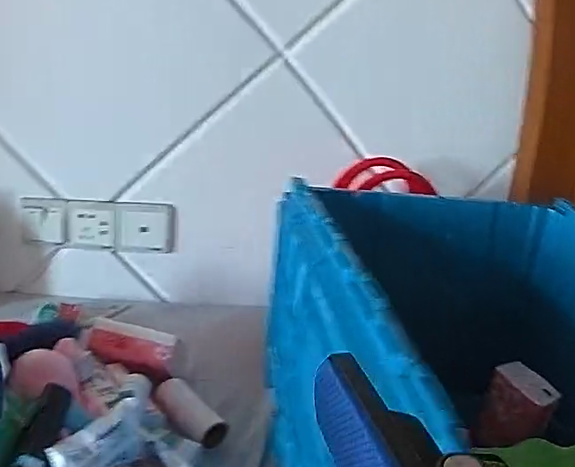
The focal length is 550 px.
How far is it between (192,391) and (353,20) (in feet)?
1.948

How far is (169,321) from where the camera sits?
872mm

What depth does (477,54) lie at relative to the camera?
87.0cm

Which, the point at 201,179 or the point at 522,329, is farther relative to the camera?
the point at 201,179

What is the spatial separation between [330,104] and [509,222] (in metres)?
0.340

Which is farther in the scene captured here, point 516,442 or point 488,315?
point 488,315

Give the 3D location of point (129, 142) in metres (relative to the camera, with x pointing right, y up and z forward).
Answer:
(-0.243, 0.143, 0.825)

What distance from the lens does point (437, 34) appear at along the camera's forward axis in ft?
2.781

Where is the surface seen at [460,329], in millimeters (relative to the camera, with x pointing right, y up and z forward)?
(242, -129, 724)

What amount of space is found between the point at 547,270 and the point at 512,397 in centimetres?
18.5

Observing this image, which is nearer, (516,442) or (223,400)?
(516,442)

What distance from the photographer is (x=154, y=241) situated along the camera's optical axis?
89.1 centimetres

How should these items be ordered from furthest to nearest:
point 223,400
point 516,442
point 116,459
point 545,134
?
1. point 545,134
2. point 223,400
3. point 516,442
4. point 116,459

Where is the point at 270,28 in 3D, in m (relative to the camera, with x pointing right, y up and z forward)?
(-0.016, 0.310, 0.799)

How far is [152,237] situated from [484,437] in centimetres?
59.8

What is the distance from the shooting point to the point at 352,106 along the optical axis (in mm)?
867

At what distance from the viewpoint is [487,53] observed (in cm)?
87.3

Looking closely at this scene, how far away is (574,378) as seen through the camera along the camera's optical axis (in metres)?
0.618

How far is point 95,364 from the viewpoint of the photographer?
65.0 centimetres

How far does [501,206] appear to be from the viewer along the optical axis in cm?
68.2

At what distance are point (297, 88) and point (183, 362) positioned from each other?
44.4 cm

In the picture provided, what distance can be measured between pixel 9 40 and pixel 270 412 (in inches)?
26.28

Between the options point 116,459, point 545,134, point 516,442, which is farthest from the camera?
point 545,134
